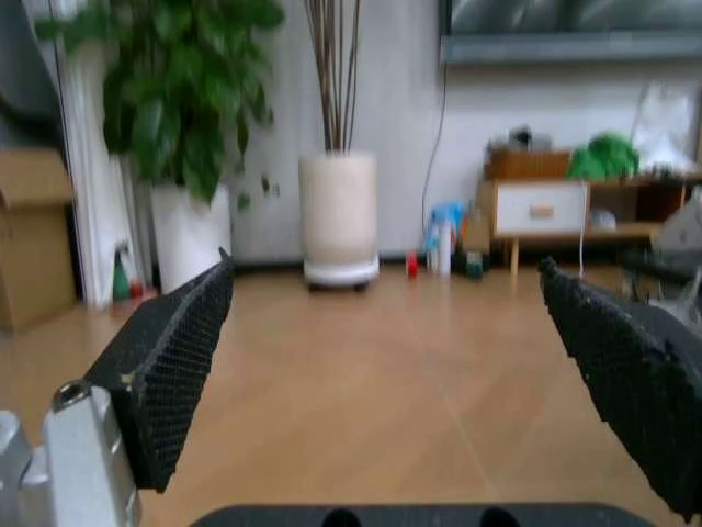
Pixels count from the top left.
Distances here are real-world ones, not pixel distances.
1. How far is the point at column 404, row 82 to the point at column 581, row 191? No need to be exact.
1.1 m
2. Which is at a greater distance from the camera, the point at column 581, row 191 or the point at column 40, row 30?
the point at column 581, row 191
3. What is the depth value of the point at column 349, row 258? No need to be exact.
1.7 m
